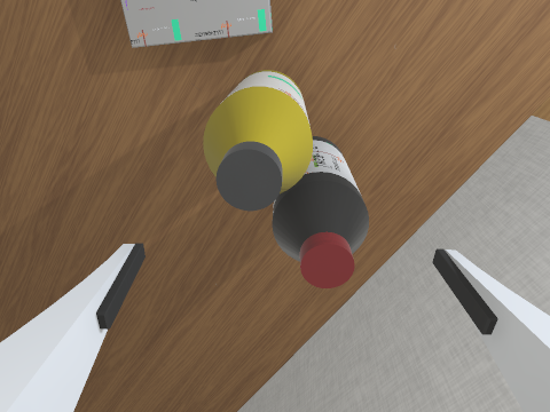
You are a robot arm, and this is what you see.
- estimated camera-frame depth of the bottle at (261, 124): 7.2 inches
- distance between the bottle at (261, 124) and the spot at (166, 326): 13.5 inches
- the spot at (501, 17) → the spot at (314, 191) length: 8.5 inches
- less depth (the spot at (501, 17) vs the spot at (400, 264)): the spot at (501, 17)
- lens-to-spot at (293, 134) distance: 7.6 inches
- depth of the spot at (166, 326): 17.3 inches
